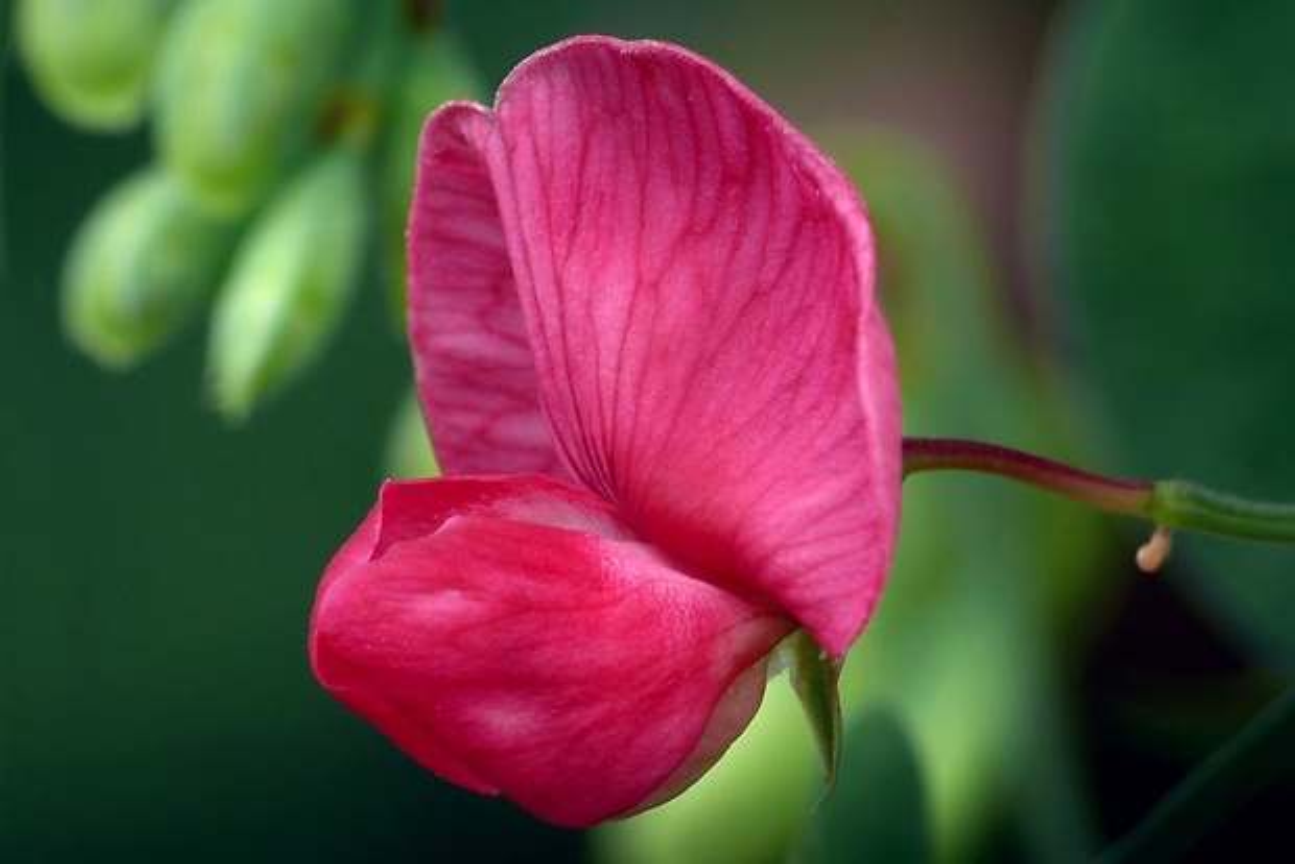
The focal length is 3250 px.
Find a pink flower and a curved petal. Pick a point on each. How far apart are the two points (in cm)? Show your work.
Pink flower: at (619, 433), depth ≈ 9.8 cm
Curved petal: at (702, 322), depth ≈ 9.4 cm
Gap across the image ≈ 0.4 cm
Depth gap = 9.8 − 9.4 = 0.4 cm
Distance = √(gap across the image² + depth gap²) = √(0.4² + 0.4²) = 0.6 cm
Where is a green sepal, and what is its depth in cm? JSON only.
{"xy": [815, 698], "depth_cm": 9.5}
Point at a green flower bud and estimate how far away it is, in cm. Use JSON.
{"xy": [289, 280], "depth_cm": 11.5}
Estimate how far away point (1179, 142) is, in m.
0.14
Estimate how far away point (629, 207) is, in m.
0.10
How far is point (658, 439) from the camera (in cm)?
9.6
